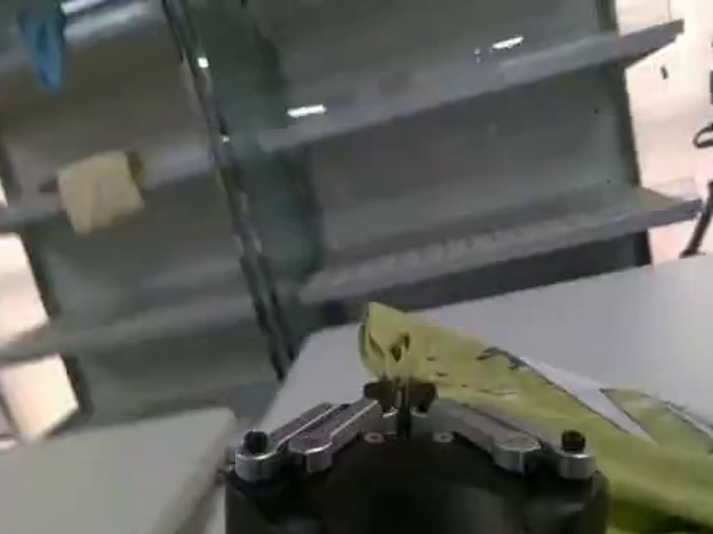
Prompt: How far is the spot at pixel column 160, row 331 from where the picture was taken? Tell me briefly.
Response: Maybe 1.19 m.

Prompt: Out of the spot at pixel column 64, row 286 and the spot at pixel column 161, row 167, which is closer in? Answer in a sentence.
Response: The spot at pixel column 161, row 167 is closer to the camera.

Prompt: Say the depth of the spot at pixel column 520, row 253. Answer in a sentence.
Response: That's 1.07 m.

Prompt: How far does the spot at pixel column 449, row 280 lie from the point of view of this shot? Tell me briefly.
Response: Approximately 1.43 m.

Prompt: Taking 0.91 m as the threshold, is the spot at pixel column 323, row 160 beyond it from the camera?
Response: Yes.

